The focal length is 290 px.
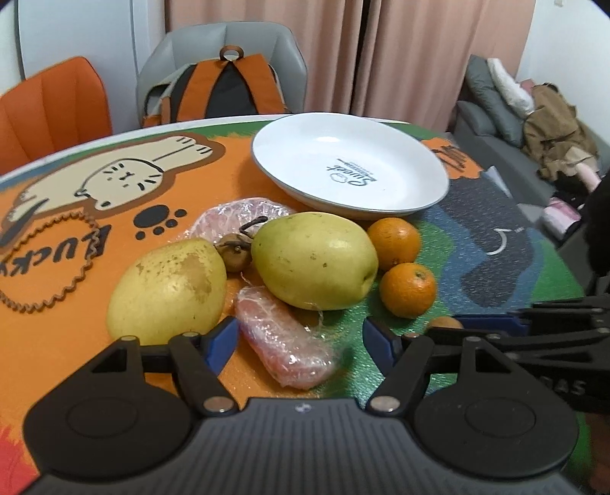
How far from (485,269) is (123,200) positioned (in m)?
0.38

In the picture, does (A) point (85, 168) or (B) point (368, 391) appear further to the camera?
(A) point (85, 168)

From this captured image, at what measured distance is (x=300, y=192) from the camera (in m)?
0.21

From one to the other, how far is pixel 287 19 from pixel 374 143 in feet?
4.08

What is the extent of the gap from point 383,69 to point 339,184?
4.859 ft

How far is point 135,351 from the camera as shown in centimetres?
8.0

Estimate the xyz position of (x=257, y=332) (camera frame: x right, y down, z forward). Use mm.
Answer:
(-25, 44, 154)

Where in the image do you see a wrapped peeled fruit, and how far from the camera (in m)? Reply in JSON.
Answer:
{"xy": [288, 348], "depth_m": 0.149}

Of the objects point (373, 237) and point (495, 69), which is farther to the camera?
point (495, 69)

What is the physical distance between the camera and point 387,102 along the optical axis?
4.924 feet

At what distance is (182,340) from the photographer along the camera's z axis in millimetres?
93

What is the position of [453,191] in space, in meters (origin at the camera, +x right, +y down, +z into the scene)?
(0.193, -0.079, 0.320)

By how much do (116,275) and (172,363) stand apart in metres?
0.15

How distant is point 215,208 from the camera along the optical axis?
223mm

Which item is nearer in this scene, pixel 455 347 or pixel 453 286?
pixel 455 347

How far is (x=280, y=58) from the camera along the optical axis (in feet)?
2.05

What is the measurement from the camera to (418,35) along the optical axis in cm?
117.6

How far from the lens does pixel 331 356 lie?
0.15 meters
